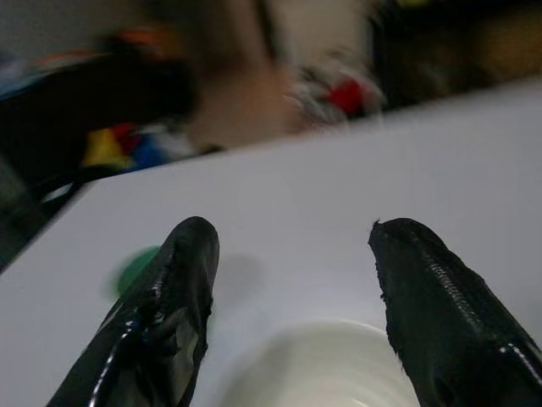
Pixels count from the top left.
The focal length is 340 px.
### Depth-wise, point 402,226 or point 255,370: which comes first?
point 402,226

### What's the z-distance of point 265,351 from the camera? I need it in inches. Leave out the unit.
11.7

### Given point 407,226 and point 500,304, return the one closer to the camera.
point 500,304

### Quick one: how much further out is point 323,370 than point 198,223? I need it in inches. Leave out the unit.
7.0

